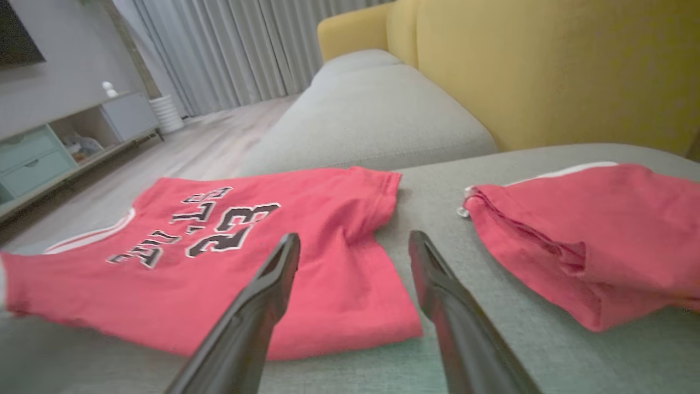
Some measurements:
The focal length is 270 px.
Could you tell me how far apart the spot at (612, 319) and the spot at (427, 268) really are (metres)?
About 0.116 m
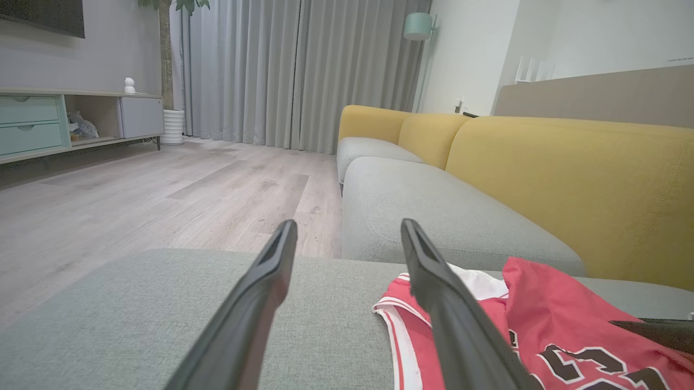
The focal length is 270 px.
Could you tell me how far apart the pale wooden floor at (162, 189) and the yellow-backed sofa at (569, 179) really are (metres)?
About 1.911 m
